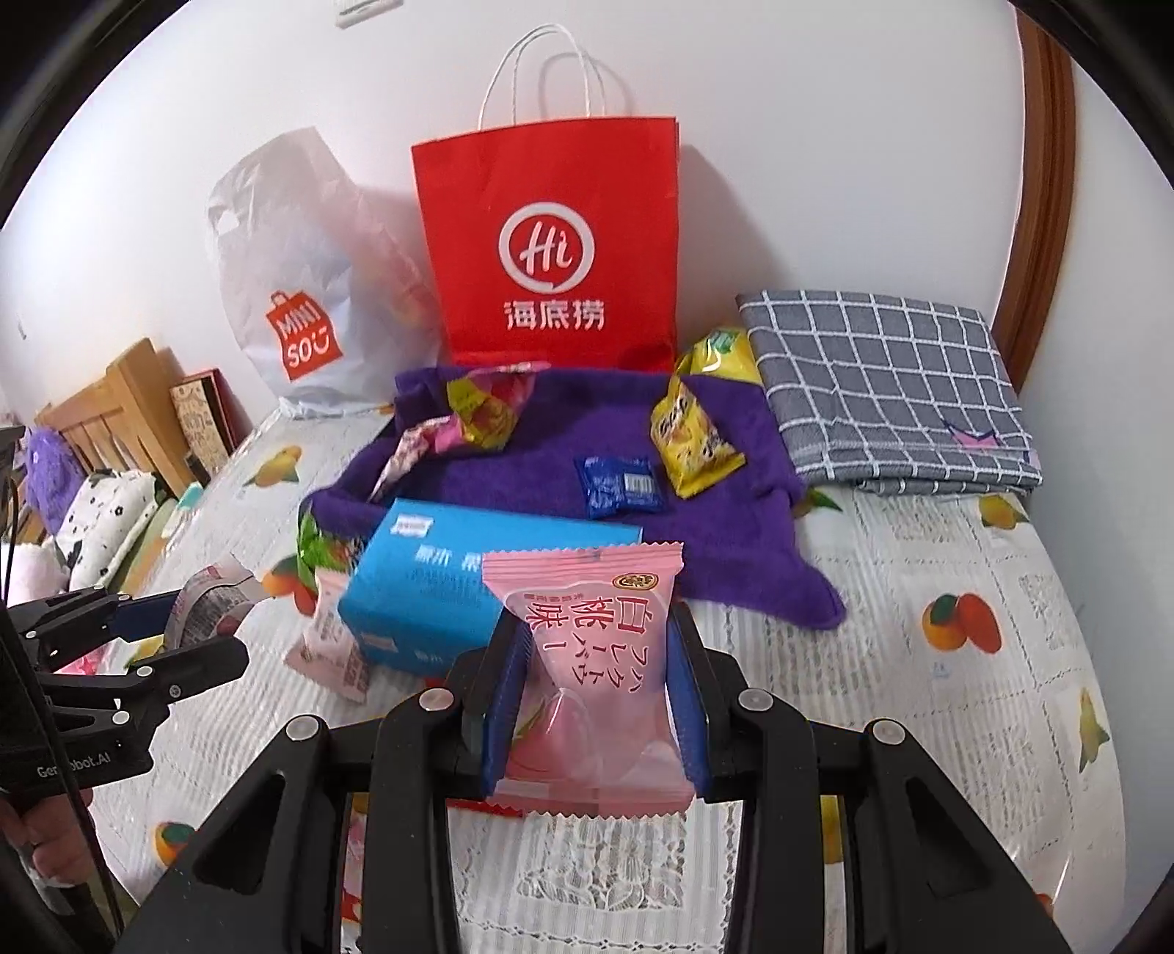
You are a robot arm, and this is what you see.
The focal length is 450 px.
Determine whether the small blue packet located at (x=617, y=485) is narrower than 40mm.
Nope
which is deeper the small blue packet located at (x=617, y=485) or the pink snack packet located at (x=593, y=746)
The more distant is the small blue packet.
